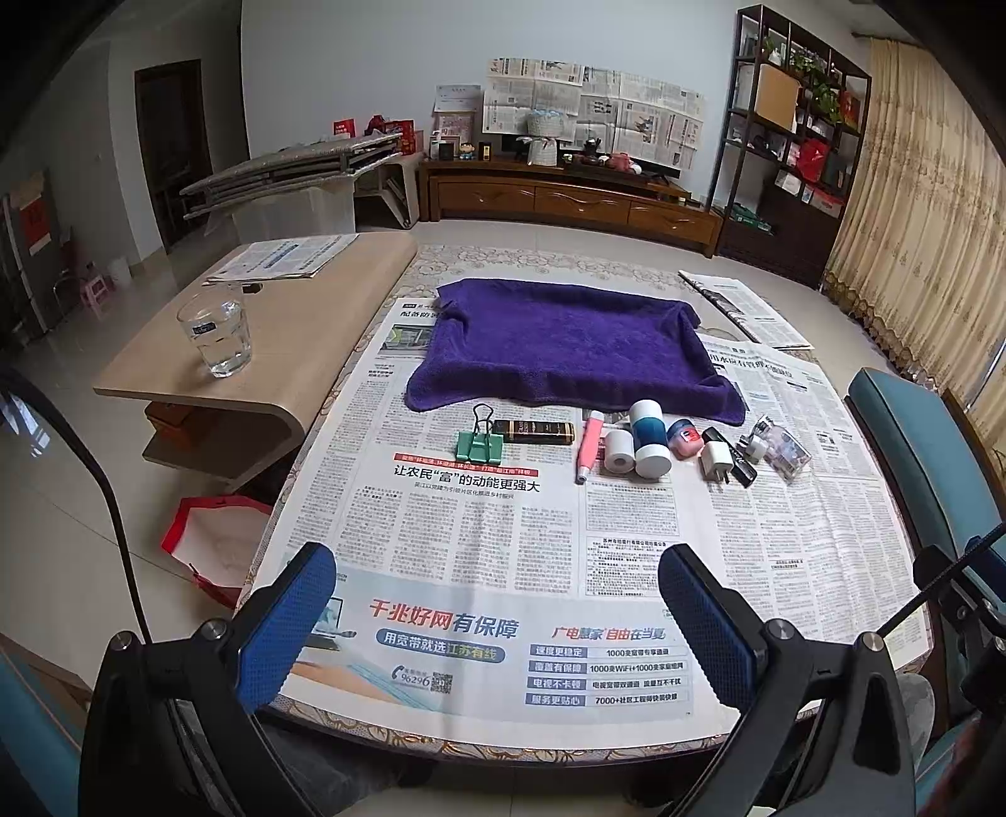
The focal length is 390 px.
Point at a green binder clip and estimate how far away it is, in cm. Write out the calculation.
Position in the image: (476, 446)
Endpoints: (459, 431), (501, 436)
Span in the image = sqrt((501 - 459)^2 + (436 - 431)^2) = 42 px
Physical span ≈ 4.1 cm
Depth = focal length * physical span / span in the image = 390 * 4.1 / 42 = 38.1 cm
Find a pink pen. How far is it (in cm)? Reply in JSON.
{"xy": [591, 432], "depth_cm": 37.5}
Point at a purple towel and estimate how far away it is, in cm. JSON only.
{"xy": [539, 344], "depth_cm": 48.0}
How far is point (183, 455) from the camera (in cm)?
46.7
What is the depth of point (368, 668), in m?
0.231
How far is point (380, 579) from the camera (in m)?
0.279
